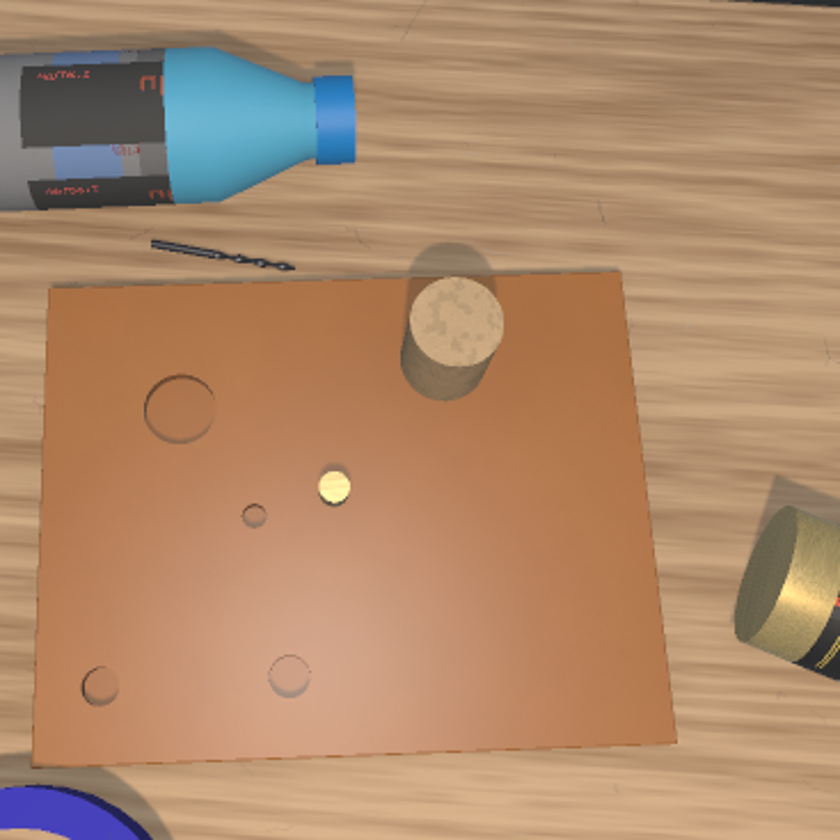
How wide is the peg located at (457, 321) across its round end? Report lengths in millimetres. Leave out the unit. 29
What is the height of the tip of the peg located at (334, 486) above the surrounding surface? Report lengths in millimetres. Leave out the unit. 9
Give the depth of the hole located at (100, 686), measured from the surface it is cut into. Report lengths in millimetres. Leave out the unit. 6
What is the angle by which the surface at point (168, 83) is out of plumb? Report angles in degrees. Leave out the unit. 84
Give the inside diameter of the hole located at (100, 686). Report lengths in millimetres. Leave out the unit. 12
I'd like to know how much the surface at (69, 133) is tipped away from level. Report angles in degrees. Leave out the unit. 29
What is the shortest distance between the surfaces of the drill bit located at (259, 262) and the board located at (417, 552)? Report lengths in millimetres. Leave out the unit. 6
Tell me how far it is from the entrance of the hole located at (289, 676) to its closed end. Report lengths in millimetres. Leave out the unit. 6
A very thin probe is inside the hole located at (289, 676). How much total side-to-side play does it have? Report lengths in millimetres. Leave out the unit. 13
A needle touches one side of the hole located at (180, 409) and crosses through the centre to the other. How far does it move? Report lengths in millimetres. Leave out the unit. 24
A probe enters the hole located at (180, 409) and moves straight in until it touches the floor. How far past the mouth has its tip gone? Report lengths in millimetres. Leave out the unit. 6
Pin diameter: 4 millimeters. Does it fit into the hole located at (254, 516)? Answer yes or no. yes
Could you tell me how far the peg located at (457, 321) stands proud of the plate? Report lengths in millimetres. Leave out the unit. 41
